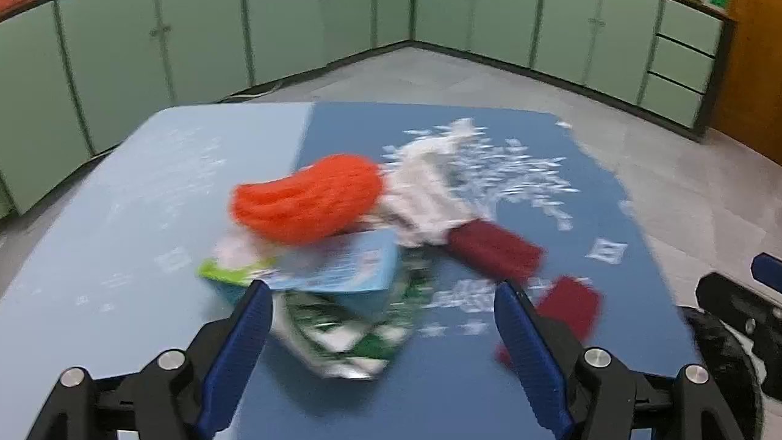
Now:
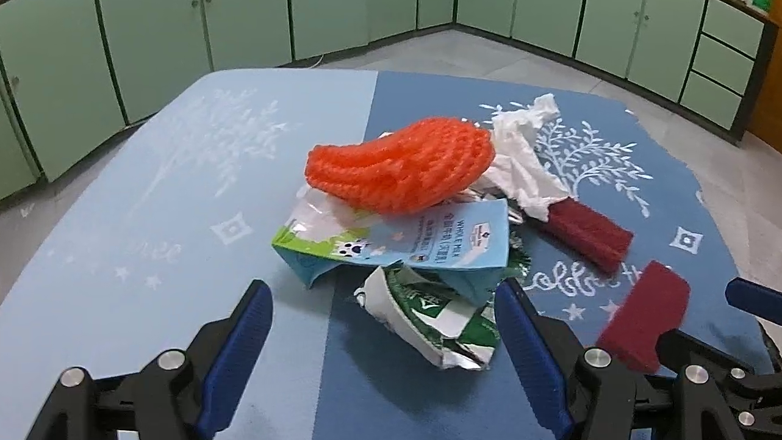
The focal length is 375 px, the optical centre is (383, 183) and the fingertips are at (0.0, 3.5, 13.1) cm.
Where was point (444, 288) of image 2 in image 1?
[340, 308]
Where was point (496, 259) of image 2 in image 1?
[380, 282]
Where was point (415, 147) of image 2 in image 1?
[307, 186]
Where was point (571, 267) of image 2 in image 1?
[477, 284]
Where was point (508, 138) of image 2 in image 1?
[414, 167]
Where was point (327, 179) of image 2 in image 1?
[245, 215]
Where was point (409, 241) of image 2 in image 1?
[310, 268]
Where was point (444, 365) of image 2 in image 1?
[325, 376]
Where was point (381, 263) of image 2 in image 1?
[284, 288]
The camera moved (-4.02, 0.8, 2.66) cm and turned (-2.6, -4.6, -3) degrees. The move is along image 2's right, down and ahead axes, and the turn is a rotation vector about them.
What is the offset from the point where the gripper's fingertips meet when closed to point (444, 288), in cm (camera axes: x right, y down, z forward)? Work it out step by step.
Same point in image 1: (340, 308)
Lens distortion: small
With the camera's turn undone = (340, 308) rotated by (2.6, 4.6, 3) degrees = (365, 287)
Shift in x = 365 − 444 = -79 px
Pixels from centre = 365 − 383 = -18 px
Depth = (focal length × move right − pixels from centre × move ahead) ÷ shift = (375 × (-4.02) − (-18) × 2.66) ÷ (-79) = (-1507.5 − (-47.88)) ÷ (-79) = -1459.62 ÷ (-79) = 18.5 cm
Right of the camera ≈ 3.2 cm
Down from the camera ≈ 5.3 cm
From the fingertips = (right, down, depth) − fingertips = (3.2, 5.3, 18.5) − (0.0, 3.5, 13.1) = (3.2, 1.8, 5.4) cm
Would closing now pinch that exact spot? no
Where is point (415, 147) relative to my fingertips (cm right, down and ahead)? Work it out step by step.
Same point in image 1: (307, 186)
Lens distortion: small
With the camera's turn undone = (307, 186) rotated by (2.6, 4.6, 3) degrees = (338, 166)
Shift in x = 338 − 415 = -77 px
Pixels from centre = 338 − 383 = -45 px
Depth = (focal length × move right − pixels from centre × move ahead) ÷ shift = (375 × (-4.02) − (-45) × 2.66) ÷ (-77) = (-1507.5 − (-119.7)) ÷ (-77) = -1387.8 ÷ (-77) = 18.0 cm
Right of the camera = (x − centre x) × depth ÷ focal length = (415 − 383) × 18.0 ÷ 375 = 1.5 cm
Down from the camera = (y − centre y) × depth ÷ focal length = (147 − 183) × 18.0 ÷ 375 = -1.7 cm
From the fingertips = (right, down, depth) − fingertips = (1.5, -1.7, 18.0) − (0.0, 3.5, 13.1) = (1.5, -5.2, 4.9) cm
Would closing now pinch that exact spot? no
